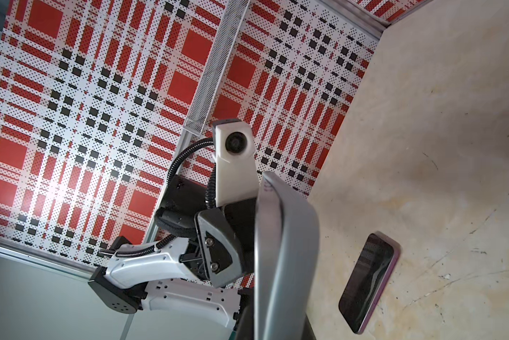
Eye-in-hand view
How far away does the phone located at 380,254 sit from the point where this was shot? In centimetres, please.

39.4 cm

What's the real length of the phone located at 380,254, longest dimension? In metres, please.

0.153 m

